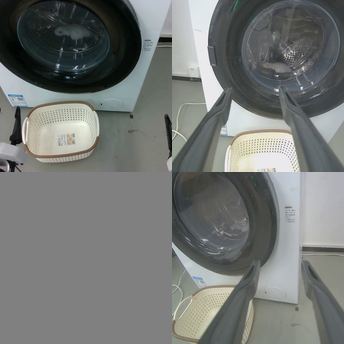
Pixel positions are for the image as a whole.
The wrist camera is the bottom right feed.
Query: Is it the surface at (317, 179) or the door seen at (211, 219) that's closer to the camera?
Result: The door seen at (211, 219) is nearer.
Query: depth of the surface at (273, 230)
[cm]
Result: Its depth is about 32.6 centimetres.
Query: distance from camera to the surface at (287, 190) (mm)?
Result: It's roughly 298 millimetres from the lens.
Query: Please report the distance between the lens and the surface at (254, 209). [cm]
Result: 32.5 centimetres, roughly.
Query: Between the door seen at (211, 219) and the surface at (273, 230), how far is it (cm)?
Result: Close to 29.8 centimetres.
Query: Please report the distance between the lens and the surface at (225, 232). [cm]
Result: Around 51.0 centimetres.
